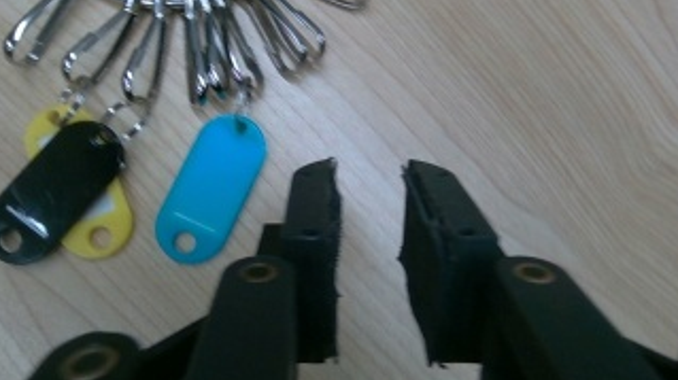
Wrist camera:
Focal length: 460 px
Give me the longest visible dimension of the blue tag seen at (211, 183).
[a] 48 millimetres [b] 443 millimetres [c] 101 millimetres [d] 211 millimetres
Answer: [a] 48 millimetres
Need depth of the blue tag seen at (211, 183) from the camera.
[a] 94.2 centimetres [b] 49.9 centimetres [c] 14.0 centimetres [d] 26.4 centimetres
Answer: [c] 14.0 centimetres
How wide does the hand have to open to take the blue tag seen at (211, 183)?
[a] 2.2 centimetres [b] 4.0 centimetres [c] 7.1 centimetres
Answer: [a] 2.2 centimetres
